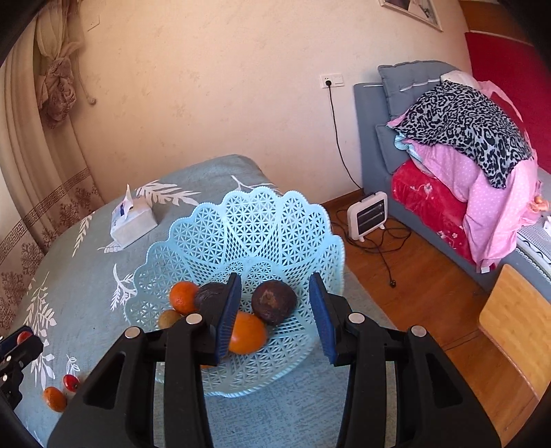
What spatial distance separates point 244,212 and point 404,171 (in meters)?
1.212

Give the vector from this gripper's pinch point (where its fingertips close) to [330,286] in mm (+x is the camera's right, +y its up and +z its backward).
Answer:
(39, -5, -10)

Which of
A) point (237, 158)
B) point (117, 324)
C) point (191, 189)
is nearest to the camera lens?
point (117, 324)

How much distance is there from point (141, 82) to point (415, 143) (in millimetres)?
1534

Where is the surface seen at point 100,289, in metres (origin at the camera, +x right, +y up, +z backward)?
(-0.289, -0.107, -0.255)

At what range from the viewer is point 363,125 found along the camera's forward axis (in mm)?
1215

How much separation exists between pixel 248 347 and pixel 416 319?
97.9 cm

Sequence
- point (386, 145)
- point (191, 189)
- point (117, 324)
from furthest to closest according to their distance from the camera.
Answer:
point (386, 145) → point (191, 189) → point (117, 324)

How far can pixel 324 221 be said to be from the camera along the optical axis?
0.577ft

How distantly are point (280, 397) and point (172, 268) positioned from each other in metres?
0.184

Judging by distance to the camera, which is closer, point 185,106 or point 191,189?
point 191,189

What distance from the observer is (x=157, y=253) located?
0.226 m

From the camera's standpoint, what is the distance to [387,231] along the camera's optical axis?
1221mm

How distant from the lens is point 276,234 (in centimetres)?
23.2

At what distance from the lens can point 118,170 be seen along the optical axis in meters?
0.929

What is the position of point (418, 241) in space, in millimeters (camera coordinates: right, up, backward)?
(899, -94, -1084)

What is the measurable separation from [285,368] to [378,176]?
145.7 cm

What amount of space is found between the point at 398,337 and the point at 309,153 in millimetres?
1323

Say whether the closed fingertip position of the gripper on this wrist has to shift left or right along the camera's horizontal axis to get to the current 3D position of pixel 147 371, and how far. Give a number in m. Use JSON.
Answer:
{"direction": "left", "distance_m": 0.047}

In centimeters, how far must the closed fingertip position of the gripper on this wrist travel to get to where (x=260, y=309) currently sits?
5.0

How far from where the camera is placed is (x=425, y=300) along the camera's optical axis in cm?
80.2

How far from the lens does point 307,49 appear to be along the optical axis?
3.032 feet

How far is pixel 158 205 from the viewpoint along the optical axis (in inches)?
17.10

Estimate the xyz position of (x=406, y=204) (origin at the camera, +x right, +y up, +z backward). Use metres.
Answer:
(0.810, 0.131, -1.095)

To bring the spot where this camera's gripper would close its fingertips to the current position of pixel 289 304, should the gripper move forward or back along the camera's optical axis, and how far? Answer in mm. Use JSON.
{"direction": "forward", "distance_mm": 36}

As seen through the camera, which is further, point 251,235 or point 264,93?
point 264,93

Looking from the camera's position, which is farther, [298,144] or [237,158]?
[298,144]
